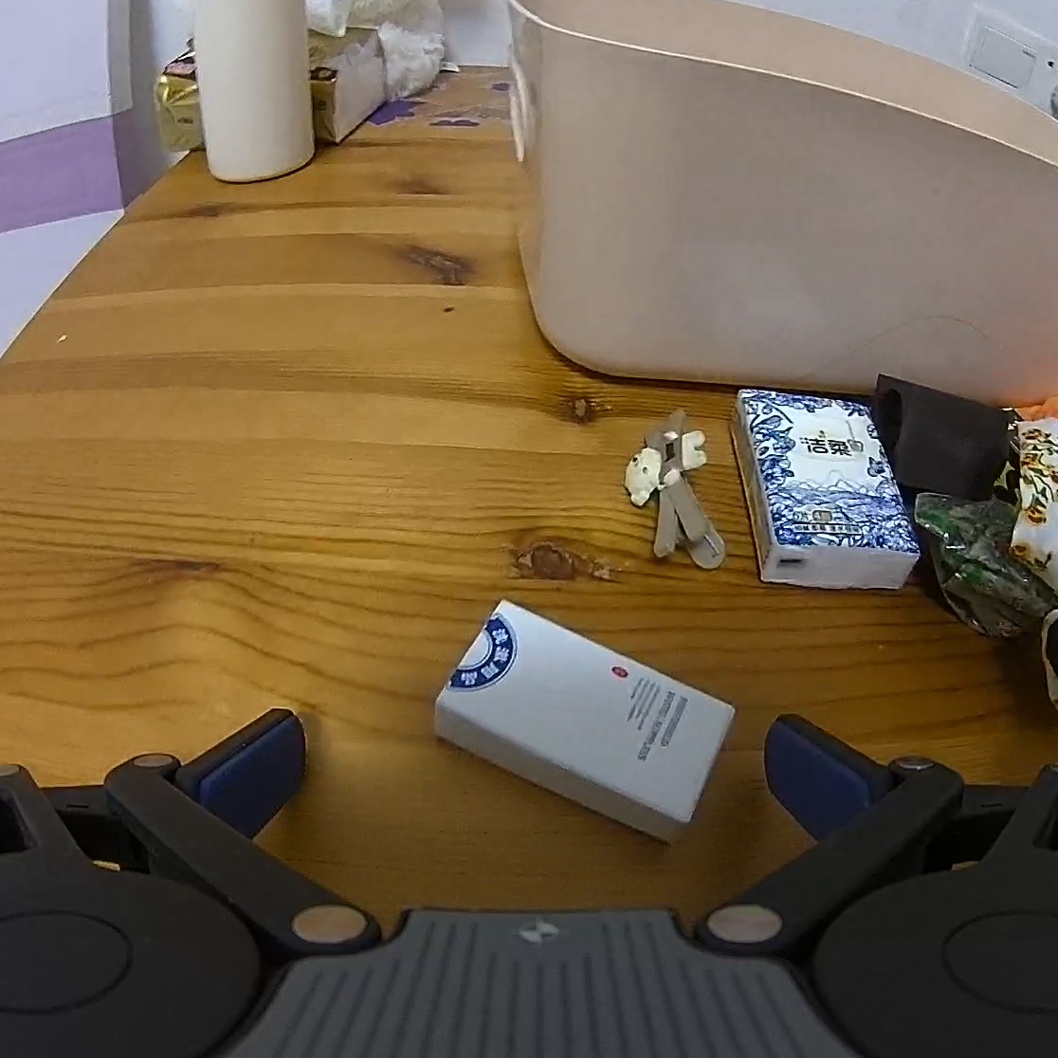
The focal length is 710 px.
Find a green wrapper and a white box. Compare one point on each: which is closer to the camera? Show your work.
Green wrapper: at (975, 547), depth ≈ 16.9 cm
White box: at (586, 718), depth ≈ 14.6 cm
Comparison: 14.6 < 16.9
Closer: white box
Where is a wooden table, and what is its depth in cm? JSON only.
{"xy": [207, 386], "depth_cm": 22.6}
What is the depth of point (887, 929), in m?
0.053
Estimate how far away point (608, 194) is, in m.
0.180
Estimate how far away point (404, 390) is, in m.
0.230
